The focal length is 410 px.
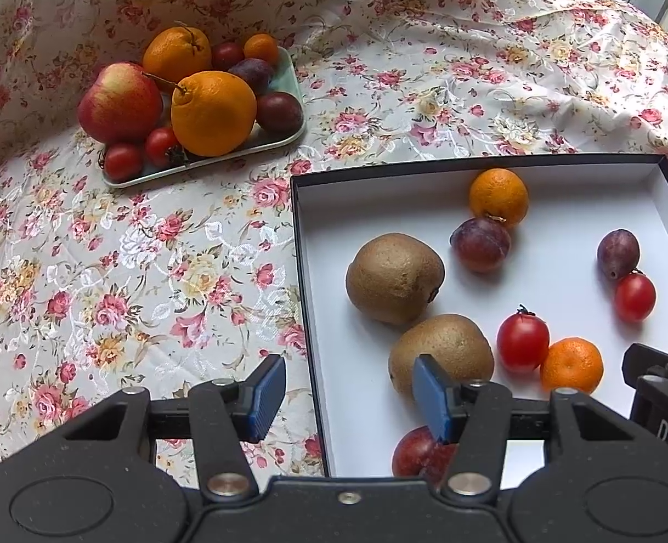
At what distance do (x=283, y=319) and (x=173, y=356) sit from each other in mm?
78

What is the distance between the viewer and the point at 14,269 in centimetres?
28.2

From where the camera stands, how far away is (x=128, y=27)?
1.010 feet

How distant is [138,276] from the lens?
10.80 inches

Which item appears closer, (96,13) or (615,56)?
(96,13)

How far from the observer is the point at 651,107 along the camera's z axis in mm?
291

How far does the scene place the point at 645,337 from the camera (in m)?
0.238

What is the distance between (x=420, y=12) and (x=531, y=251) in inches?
11.88

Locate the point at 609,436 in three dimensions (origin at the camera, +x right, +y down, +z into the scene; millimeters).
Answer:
(62, 38, 72)

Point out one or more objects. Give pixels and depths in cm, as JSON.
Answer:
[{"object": "green tray", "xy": [286, 75], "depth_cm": 35.3}, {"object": "apple", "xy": [119, 102], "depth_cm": 27.2}, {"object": "flowered cloth", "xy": [73, 266], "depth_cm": 28.0}]

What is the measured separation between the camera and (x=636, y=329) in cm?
24.1

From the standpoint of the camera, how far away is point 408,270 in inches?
8.62

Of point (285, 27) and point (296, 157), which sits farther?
point (285, 27)

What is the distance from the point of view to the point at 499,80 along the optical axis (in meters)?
0.344

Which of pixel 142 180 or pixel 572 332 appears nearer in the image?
pixel 572 332

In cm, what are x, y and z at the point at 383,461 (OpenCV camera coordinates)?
(2.8, 11.1, 21.9)

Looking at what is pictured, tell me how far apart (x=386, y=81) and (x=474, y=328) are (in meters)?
0.250

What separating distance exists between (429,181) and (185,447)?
23.8 centimetres
